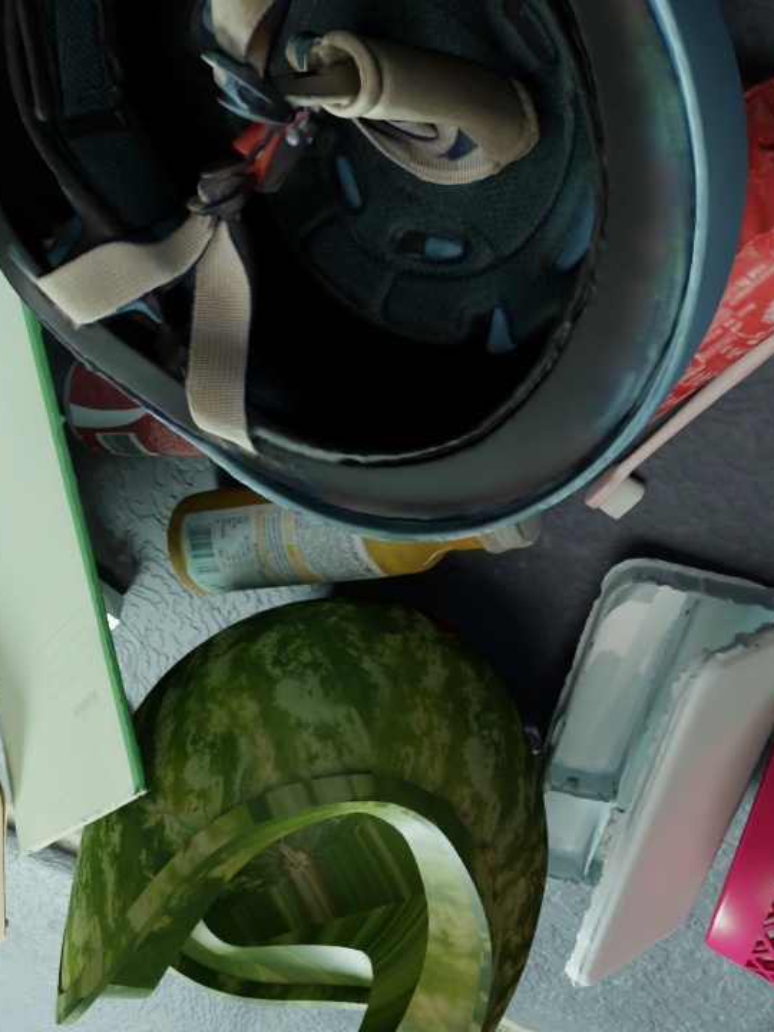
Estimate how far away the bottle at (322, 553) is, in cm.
62.7
